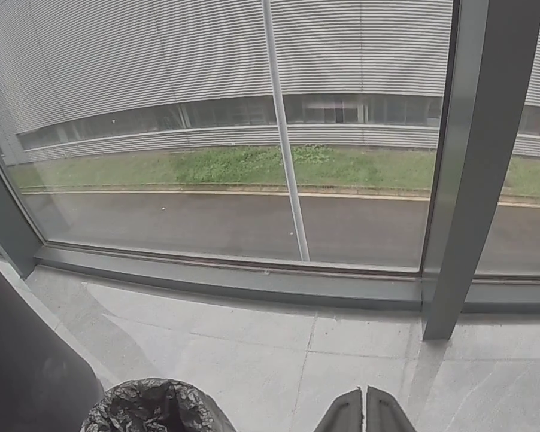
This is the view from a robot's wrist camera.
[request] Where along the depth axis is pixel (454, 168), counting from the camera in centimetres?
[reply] 41.7 cm
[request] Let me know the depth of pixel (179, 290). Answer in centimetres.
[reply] 92.0 cm
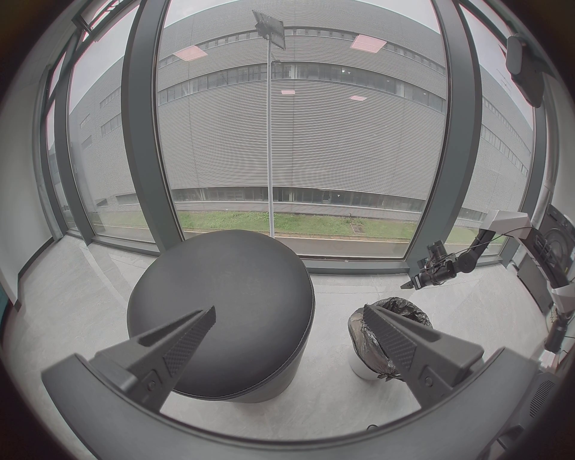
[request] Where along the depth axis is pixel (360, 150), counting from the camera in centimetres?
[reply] 57.3 cm
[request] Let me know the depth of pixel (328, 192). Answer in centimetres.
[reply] 67.9 cm
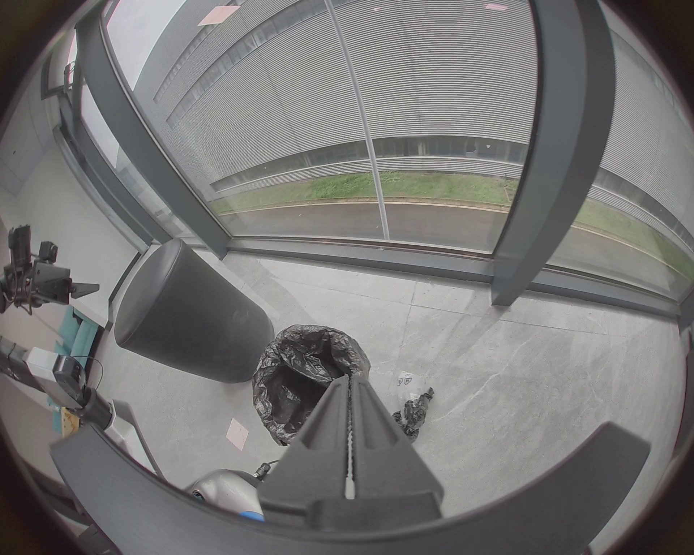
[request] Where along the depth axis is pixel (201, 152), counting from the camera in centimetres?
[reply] 58.8 cm
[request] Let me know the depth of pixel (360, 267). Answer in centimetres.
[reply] 74.6 cm
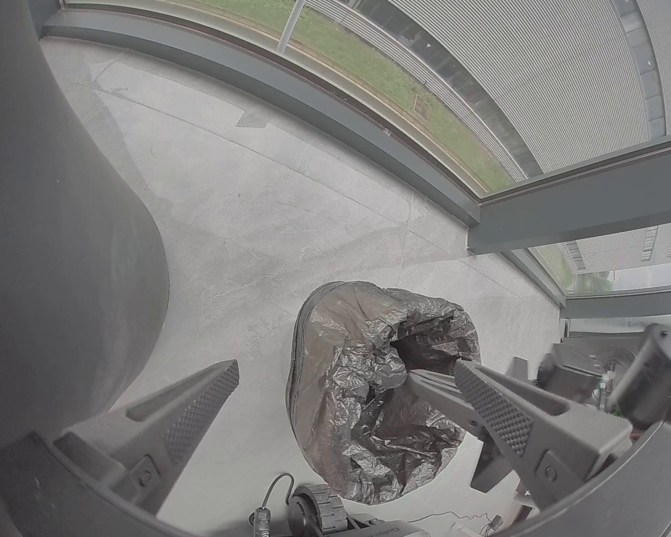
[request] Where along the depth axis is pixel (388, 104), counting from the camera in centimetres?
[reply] 41.7 cm
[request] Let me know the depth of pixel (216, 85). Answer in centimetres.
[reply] 34.1 cm
